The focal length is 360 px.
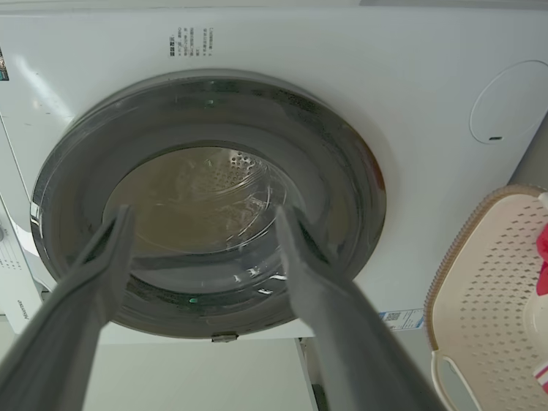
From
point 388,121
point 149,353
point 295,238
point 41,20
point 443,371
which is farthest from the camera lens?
point 149,353

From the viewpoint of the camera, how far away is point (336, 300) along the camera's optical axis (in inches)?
3.25

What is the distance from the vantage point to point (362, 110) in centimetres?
47.0

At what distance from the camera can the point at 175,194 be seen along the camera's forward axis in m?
0.54

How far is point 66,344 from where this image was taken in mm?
64

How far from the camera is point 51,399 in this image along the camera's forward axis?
56mm

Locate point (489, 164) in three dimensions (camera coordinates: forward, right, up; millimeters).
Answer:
(573, 301, 59)

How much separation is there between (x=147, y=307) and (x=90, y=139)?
342 mm

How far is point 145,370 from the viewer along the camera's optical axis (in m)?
1.33

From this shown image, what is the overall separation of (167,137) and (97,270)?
1.138 ft

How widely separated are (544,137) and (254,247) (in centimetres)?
45.3

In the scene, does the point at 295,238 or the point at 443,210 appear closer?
the point at 295,238

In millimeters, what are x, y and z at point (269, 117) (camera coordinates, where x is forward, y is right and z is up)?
(408, -6, 99)

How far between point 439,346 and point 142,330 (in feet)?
1.55

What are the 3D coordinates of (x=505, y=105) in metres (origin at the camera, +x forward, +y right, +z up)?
(0.516, 0.293, 0.129)

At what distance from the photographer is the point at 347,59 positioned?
1.394 feet

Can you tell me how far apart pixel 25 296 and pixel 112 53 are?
0.46m

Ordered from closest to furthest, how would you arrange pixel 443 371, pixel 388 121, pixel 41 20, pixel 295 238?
pixel 295 238
pixel 41 20
pixel 388 121
pixel 443 371

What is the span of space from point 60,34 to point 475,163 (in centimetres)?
56.3

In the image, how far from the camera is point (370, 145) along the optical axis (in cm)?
50.5

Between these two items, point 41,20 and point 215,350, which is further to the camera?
point 215,350

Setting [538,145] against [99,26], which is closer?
[99,26]

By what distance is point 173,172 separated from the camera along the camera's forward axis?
1.695 feet
